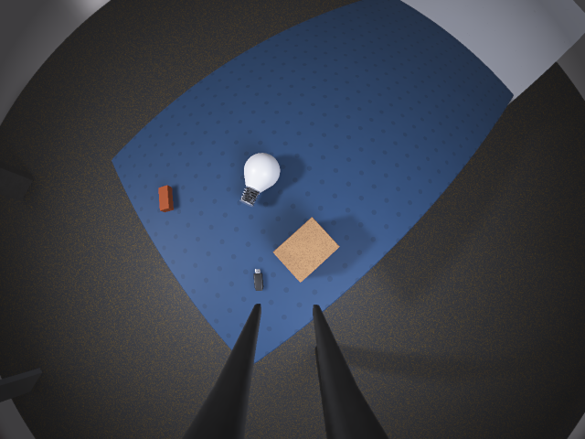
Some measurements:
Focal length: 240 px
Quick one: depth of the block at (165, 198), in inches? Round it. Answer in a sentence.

Looking through the camera, the block at (165, 198) is about 16 inches away.

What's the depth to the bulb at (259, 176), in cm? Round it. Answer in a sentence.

The camera sees the bulb at (259, 176) at a depth of 36 centimetres.

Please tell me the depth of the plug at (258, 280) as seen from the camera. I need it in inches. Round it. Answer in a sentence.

The estimated depth of the plug at (258, 280) from the camera is 15 inches.

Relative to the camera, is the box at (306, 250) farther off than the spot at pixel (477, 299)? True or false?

false

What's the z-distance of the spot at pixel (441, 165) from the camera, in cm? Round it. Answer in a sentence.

The spot at pixel (441, 165) is at a depth of 41 centimetres.

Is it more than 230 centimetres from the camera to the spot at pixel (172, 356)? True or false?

false

